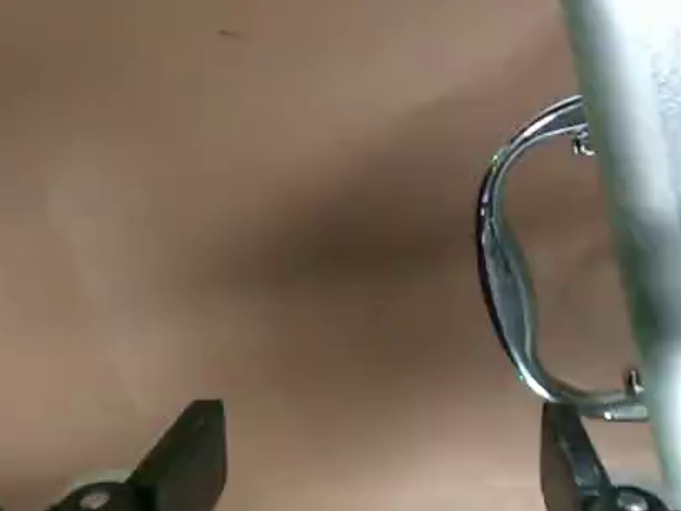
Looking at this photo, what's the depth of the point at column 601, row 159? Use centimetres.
Maybe 12.8 centimetres.
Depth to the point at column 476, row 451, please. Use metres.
I'd say 0.454 metres.
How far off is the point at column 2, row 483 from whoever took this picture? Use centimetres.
Approximately 57.6 centimetres.
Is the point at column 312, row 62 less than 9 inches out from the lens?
No.
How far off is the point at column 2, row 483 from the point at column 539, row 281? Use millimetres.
Around 466 millimetres, point to point.
